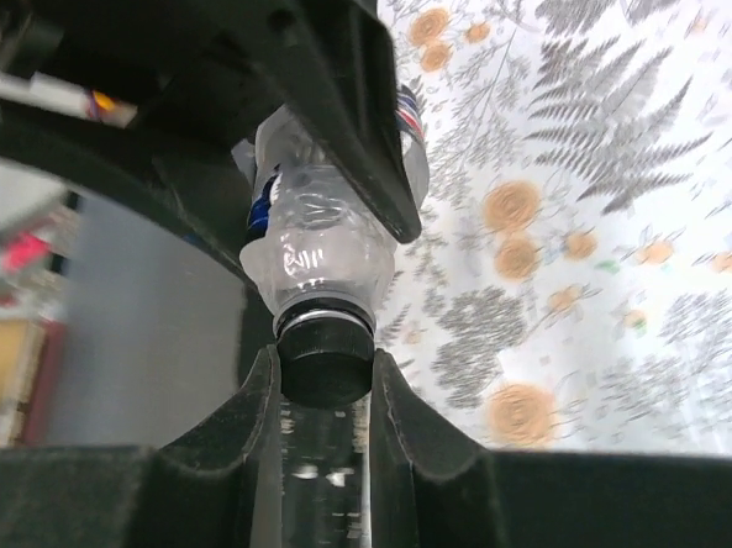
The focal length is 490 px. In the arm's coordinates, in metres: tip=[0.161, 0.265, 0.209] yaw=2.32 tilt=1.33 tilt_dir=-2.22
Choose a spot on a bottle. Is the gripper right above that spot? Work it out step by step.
Bottle: at (319, 252)
Going straight down, the gripper lands at: (332, 362)
Error right in the picture ≈ 0.002 m
Error up in the picture ≈ 0.032 m
Picture right, in the arm's axes = (cos(yaw), sin(yaw)) = (cos(2.32), sin(2.32)) = (-0.681, 0.732)
Picture up, in the arm's axes = (-sin(yaw), cos(yaw)) = (-0.732, -0.681)
Move = error right × picture right + error up × picture up = 0.002 × (-0.681, 0.732) + 0.032 × (-0.732, -0.681) = (-0.025, -0.020) m
New position = tip + move = (0.161, 0.265) + (-0.025, -0.020) = (0.136, 0.245) m
Distance to move = √((-0.025)² + (-0.020)²) = 0.032 m
Lined up (within 0.02 m)? 0.032 ≥ 0.02, so no
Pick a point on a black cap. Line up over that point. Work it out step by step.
Black cap: at (327, 351)
Going straight down, the gripper lands at: (332, 362)
Error right in the picture ≈ 0.009 m
Error up in the picture ≈ -0.001 m
Picture right, in the arm's axes = (cos(yaw), sin(yaw)) = (cos(2.32), sin(2.32)) = (-0.681, 0.732)
Picture up, in the arm's axes = (-sin(yaw), cos(yaw)) = (-0.732, -0.681)
Move = error right × picture right + error up × picture up = 0.009 × (-0.681, 0.732) + (-0.001) × (-0.732, -0.681) = (-0.005, 0.007) m
New position = tip + move = (0.161, 0.265) + (-0.005, 0.007) = (0.156, 0.272) m
Distance to move = √((-0.005)² + 0.007²) = 0.009 m
Lined up already (within 0.02 m)? 0.009 < 0.02, so yes
